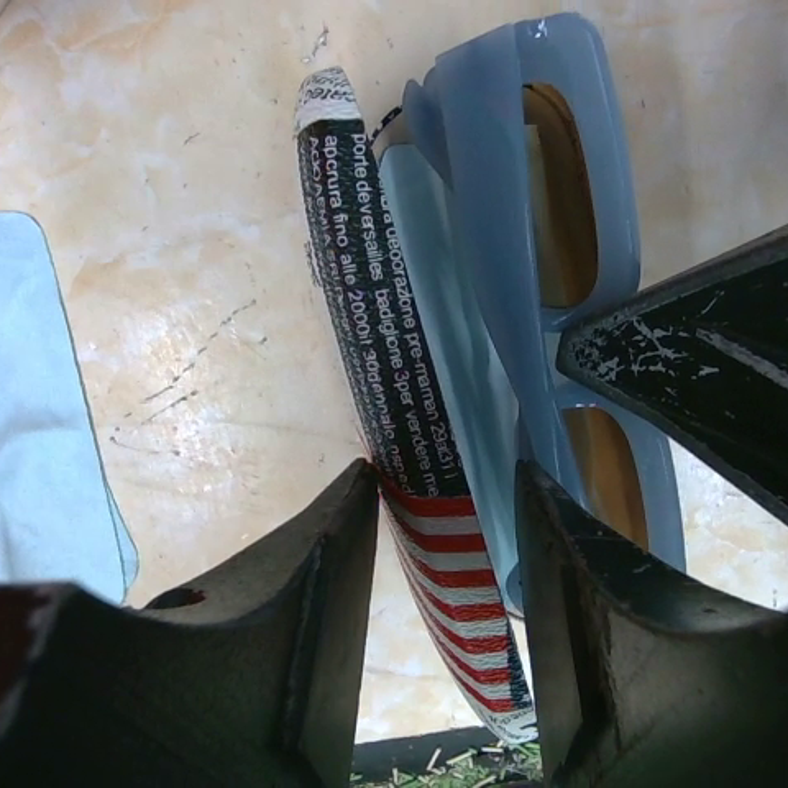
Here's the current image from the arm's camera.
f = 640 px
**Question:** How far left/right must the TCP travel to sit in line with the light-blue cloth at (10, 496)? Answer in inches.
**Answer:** left by 5.7 in

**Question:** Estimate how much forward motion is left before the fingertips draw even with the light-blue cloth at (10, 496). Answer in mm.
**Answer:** 28 mm

